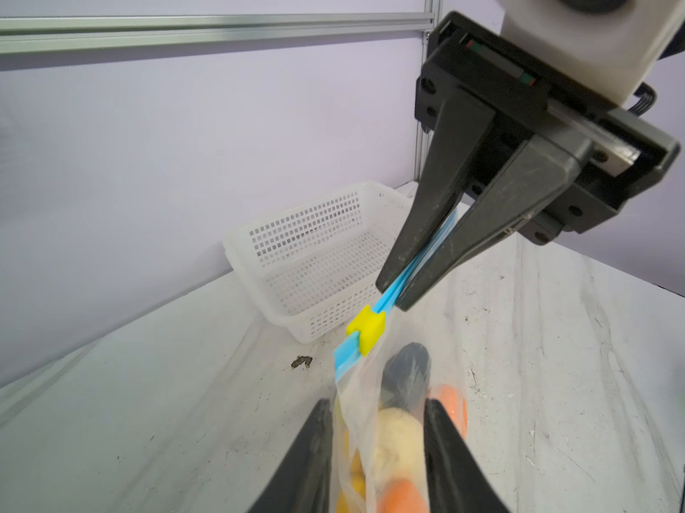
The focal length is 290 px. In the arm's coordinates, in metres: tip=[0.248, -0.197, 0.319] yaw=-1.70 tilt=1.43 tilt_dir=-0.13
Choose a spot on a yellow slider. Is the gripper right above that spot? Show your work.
Yellow slider: pixel (366, 327)
Spot straight below the gripper: below the image
Offset right in the image: about -0.005 m
Offset up in the image: about 0.028 m
Image right, in the arm's axes = (cos(yaw), sin(yaw)) = (cos(-1.70), sin(-1.70)) = (-0.129, -0.992)
Image up, in the arm's axes = (-sin(yaw), cos(yaw)) = (0.992, -0.129)
Move = offset right * image right + offset up * image up = -0.005 * (-0.129, -0.992) + 0.028 * (0.992, -0.129) = (0.028, 0.001) m
Goal = tip + move = (0.248, -0.197) + (0.028, 0.001) = (0.276, -0.196) m
Length of the move = sqrt(0.028^2 + 0.001^2) = 0.028 m
Lined up (within 0.02 m)? 0.028 >= 0.02, so no
